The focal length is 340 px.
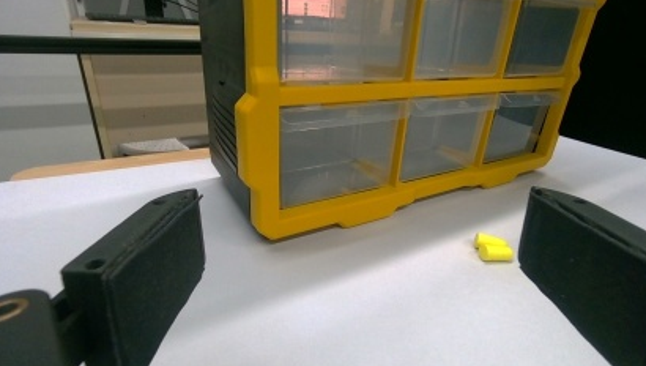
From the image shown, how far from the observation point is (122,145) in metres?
1.225

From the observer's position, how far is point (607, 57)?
852mm

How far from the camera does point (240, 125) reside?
0.724 ft

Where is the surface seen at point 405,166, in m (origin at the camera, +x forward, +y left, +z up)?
(0.325, -0.079, 0.016)

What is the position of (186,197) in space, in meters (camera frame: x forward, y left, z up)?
(0.084, 0.034, -0.004)

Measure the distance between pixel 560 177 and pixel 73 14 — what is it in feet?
4.712

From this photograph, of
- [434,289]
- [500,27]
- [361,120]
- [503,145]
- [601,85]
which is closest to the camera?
[434,289]

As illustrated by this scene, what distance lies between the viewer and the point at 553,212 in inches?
3.27

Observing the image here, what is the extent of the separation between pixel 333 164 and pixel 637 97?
3.102 feet

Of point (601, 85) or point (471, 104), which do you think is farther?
point (601, 85)

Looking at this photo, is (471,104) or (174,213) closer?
(174,213)

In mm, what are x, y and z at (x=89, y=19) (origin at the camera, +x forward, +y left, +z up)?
(1203, 838, 585)

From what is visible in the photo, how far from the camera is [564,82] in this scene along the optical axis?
389mm

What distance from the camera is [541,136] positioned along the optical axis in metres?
0.418

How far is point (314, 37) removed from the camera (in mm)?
227

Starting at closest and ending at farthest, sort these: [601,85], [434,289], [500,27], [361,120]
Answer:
[434,289]
[361,120]
[500,27]
[601,85]

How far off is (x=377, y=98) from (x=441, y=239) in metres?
0.128

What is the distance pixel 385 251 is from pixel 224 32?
203 mm

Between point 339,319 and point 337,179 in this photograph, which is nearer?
point 339,319

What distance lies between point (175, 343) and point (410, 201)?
225mm

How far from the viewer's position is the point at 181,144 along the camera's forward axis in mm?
1284

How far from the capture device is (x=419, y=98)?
0.291 m

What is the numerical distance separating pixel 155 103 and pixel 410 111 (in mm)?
1215
